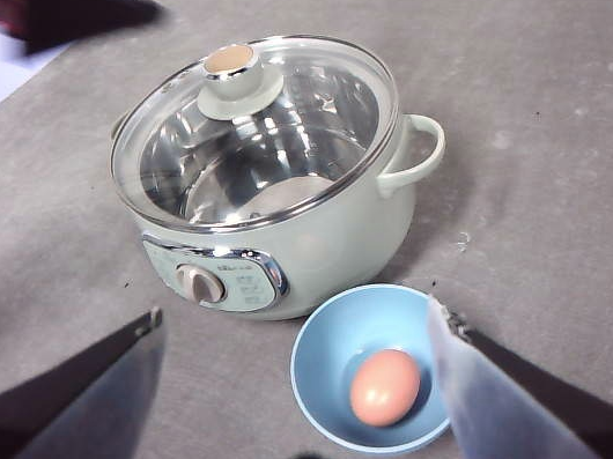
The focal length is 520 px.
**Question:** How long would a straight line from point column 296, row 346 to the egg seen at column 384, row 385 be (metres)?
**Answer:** I get 0.066 metres.

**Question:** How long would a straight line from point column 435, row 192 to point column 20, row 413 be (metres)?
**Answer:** I get 0.465 metres.

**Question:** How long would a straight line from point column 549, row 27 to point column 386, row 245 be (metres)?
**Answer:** I get 0.407 metres.

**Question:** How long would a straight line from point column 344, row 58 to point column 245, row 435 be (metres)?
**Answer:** I get 0.318 metres.

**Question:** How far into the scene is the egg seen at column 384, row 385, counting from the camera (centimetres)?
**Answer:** Approximately 35.6 centimetres.

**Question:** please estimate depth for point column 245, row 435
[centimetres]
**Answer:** Depth: 39.4 centimetres.

